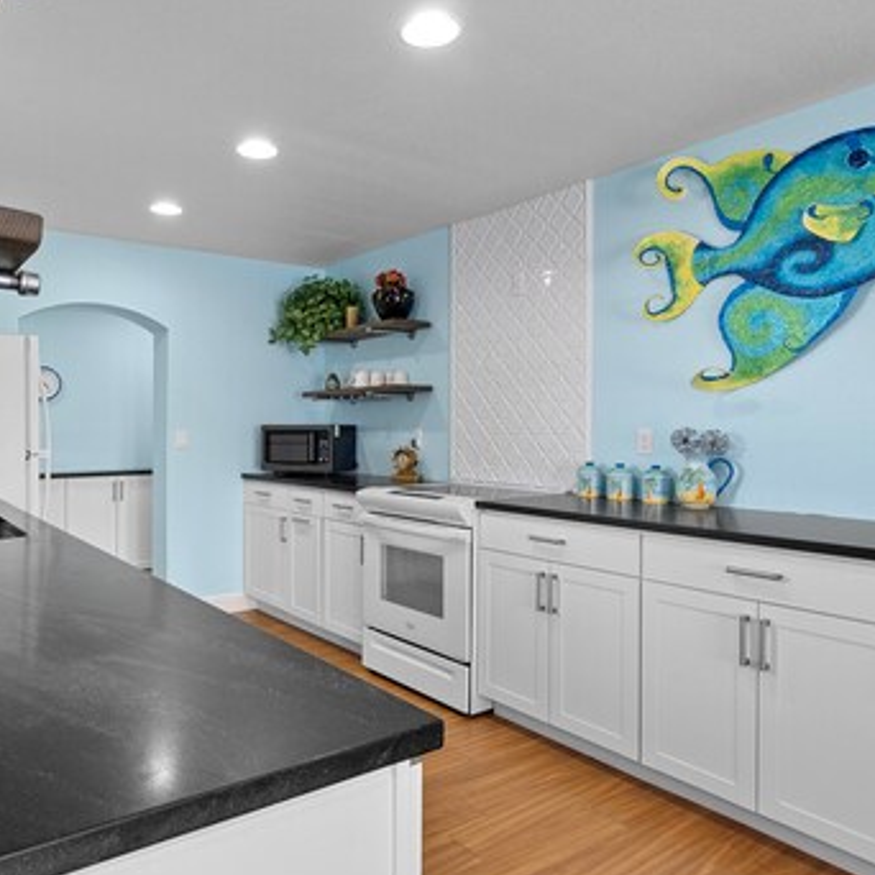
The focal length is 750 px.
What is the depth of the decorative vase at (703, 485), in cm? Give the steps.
Edges: (676, 480), (736, 480)
Actual span ≈ 23.3 cm
Apparent span = 736 - 676 = 60 px
Distance = focal length × actual span / apparent span = 750 × 23.3 / 60 = 291.2 cm
